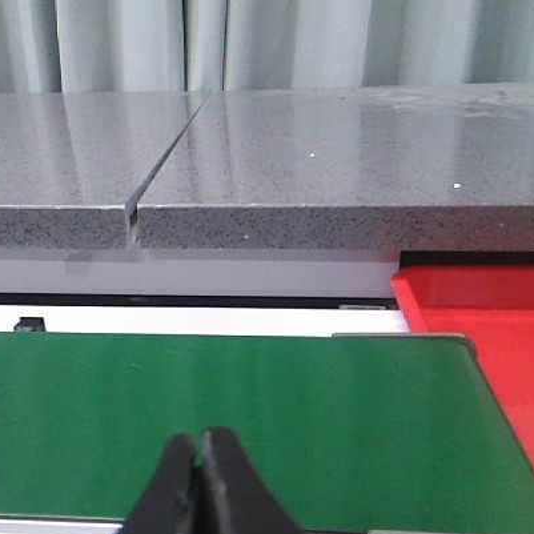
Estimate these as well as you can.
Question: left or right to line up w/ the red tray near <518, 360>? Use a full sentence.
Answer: Relative to the end effector, the red tray near <518, 360> falls on the right.

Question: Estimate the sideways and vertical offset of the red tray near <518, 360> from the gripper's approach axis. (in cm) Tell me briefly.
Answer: You'd move 22.9 centimeters to the right and 13.5 centimeters down.

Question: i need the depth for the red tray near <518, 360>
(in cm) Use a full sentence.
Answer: The camera's distance to the red tray near <518, 360> comes out to 47.8 centimeters.

